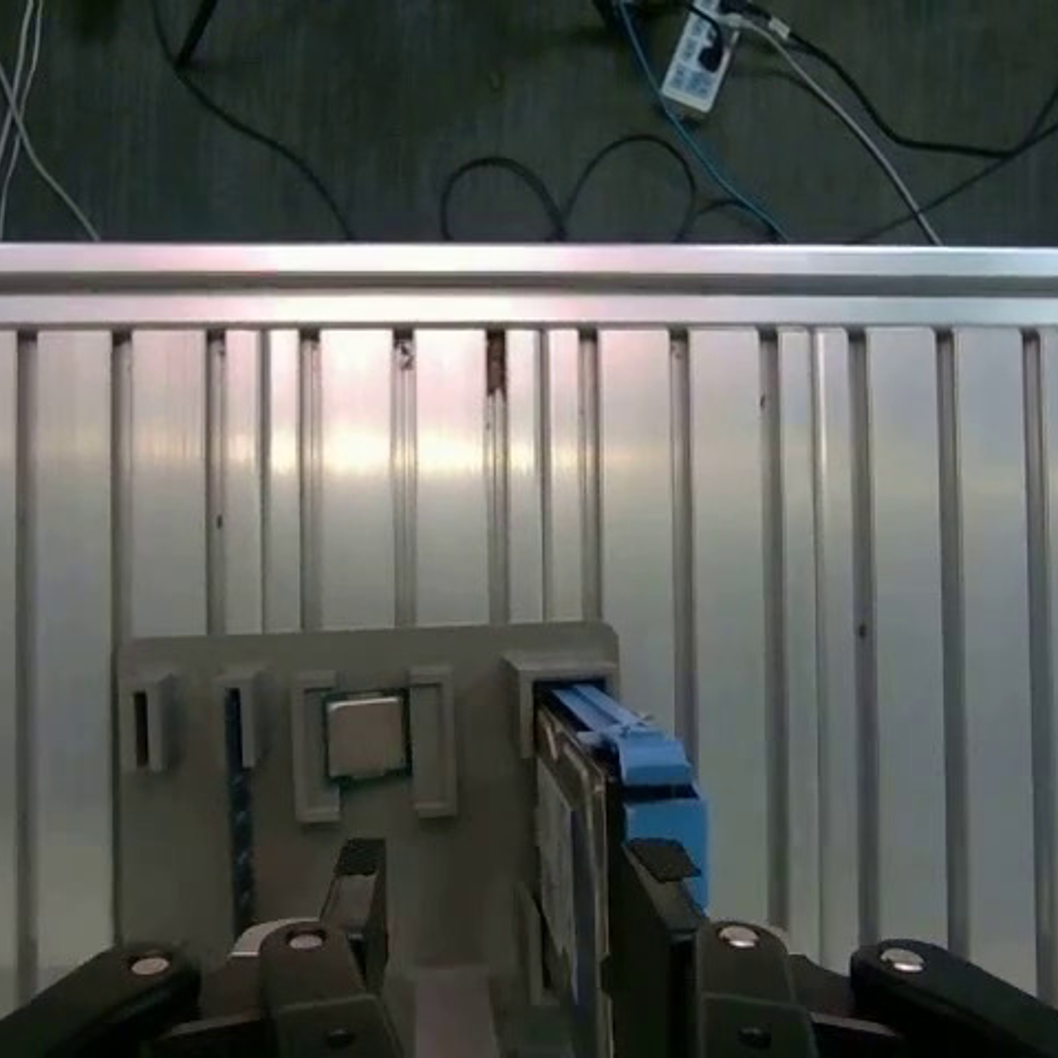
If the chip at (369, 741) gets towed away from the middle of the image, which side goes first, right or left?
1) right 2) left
2)
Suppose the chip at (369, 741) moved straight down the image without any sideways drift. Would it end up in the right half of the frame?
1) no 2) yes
1)
